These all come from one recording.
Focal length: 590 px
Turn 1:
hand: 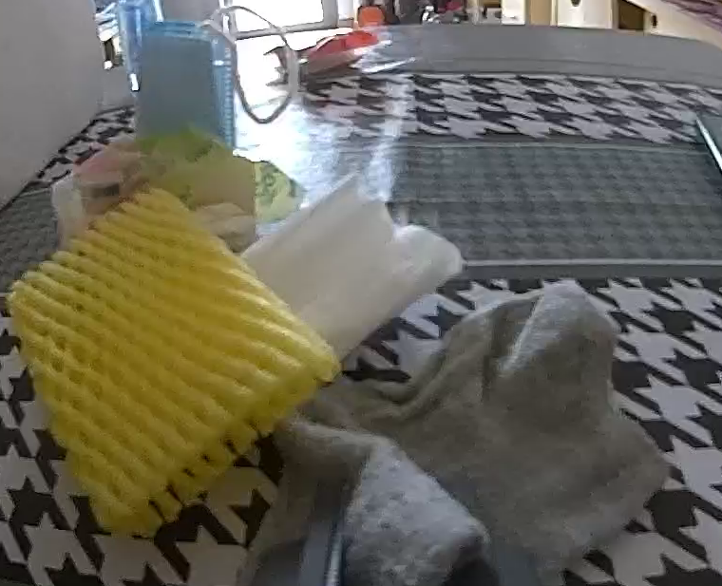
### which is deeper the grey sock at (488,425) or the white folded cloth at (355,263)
The white folded cloth

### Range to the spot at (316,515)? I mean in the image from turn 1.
~10.2 cm

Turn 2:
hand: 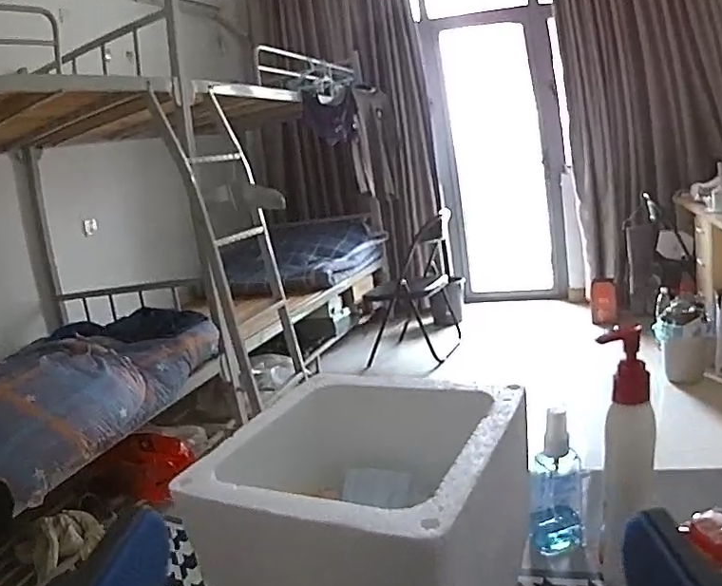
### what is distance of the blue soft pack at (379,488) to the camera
~38.1 cm

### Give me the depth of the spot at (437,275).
~341.1 cm

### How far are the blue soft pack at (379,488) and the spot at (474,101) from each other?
~377.9 cm

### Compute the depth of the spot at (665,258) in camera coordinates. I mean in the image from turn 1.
~19.7 cm

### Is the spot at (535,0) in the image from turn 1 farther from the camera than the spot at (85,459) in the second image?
Yes

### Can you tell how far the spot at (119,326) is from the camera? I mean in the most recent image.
~210.5 cm

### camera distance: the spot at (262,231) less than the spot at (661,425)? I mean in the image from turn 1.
No

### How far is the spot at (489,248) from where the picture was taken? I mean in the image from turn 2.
~398.3 cm

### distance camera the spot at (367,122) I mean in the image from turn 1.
~31.9 cm

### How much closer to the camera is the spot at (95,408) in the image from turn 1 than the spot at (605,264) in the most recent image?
335.9 cm

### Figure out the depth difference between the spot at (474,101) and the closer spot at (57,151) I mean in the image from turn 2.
~123.2 cm

